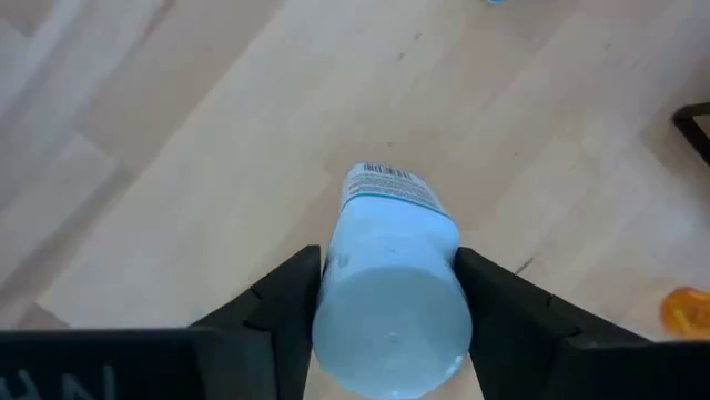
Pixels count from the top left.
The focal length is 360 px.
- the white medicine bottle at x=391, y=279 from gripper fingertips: 2.5 cm.
